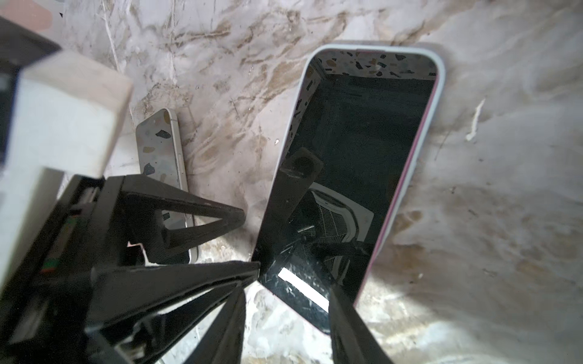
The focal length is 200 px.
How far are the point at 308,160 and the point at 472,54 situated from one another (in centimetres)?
9.3

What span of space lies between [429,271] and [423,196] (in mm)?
37

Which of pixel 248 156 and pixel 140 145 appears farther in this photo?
pixel 140 145

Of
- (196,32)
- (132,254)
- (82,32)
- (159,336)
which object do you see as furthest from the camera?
(82,32)

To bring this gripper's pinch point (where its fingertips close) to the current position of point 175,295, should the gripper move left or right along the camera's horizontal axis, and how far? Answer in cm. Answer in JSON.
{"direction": "left", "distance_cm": 5.1}

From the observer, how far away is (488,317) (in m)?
0.096

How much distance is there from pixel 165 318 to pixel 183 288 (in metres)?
0.042

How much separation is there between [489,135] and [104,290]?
0.178 m

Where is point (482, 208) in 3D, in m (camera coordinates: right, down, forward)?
(0.091, 0.012, 0.096)

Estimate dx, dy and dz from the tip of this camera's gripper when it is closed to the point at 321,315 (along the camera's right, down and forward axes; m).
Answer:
(0.022, 0.028, 0.033)

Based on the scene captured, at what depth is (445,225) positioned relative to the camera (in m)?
0.103

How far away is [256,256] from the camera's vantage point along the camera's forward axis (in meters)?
0.152

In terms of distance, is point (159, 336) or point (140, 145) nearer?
point (159, 336)

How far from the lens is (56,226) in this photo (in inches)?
3.86

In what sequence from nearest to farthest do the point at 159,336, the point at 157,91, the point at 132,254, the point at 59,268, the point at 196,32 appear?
the point at 59,268 → the point at 159,336 → the point at 132,254 → the point at 196,32 → the point at 157,91

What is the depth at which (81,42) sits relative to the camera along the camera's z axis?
327mm

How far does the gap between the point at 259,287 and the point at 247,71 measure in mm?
161

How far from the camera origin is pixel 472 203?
9.7 cm

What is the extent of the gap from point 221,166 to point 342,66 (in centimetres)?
11.9

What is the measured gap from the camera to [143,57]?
0.237 meters

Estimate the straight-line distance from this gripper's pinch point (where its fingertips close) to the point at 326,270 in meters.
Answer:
0.038

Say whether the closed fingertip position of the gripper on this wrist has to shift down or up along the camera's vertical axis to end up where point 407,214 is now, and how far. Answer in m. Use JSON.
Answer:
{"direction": "up", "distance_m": 0.033}

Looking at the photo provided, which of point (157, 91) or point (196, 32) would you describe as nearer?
point (196, 32)

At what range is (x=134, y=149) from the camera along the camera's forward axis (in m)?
0.253

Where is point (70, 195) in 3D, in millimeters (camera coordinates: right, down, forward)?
(-121, 8, 114)

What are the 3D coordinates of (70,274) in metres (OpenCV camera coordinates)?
(-0.089, 0.036, 0.083)

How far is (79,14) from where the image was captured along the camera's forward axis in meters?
0.328
